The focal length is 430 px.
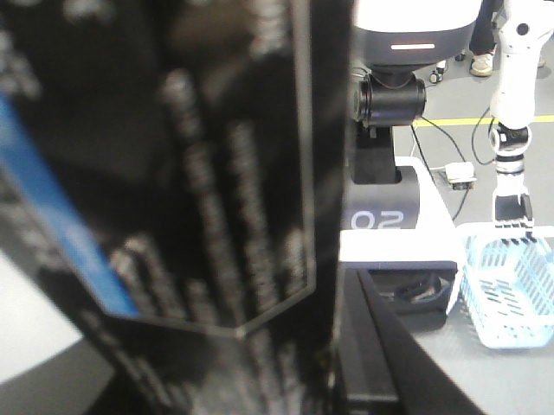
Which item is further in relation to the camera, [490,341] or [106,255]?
[490,341]

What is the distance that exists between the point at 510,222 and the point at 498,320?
248mm

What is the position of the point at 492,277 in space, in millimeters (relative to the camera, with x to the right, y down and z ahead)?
(671, 267, 1274)

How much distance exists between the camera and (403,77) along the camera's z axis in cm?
92.4

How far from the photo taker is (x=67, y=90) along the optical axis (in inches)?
1.75

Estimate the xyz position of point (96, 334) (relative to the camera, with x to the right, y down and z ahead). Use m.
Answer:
(-0.025, 0.021, 0.063)

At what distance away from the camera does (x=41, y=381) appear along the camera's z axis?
0.220ft

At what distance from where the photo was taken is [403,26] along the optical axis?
78.0cm

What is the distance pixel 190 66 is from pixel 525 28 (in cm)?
102.1

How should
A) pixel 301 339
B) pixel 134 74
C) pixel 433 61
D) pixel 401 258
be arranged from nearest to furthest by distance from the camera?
pixel 134 74 < pixel 301 339 < pixel 433 61 < pixel 401 258

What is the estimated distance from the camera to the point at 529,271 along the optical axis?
120.3 centimetres

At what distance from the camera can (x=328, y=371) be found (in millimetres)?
73

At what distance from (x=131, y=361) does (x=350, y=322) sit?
4.0 centimetres

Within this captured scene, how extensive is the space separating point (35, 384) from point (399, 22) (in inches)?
32.76

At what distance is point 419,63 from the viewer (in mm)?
812

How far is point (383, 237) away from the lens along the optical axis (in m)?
1.139

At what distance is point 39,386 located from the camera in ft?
0.216

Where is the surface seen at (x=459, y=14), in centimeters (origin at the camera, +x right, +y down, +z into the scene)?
(34.7, -31.6, 77.5)

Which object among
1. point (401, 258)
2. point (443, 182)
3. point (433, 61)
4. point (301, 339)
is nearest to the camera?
point (301, 339)

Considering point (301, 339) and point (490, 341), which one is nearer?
point (301, 339)

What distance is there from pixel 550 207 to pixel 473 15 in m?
1.192

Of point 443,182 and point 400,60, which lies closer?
point 400,60

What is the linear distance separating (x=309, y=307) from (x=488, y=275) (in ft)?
4.611
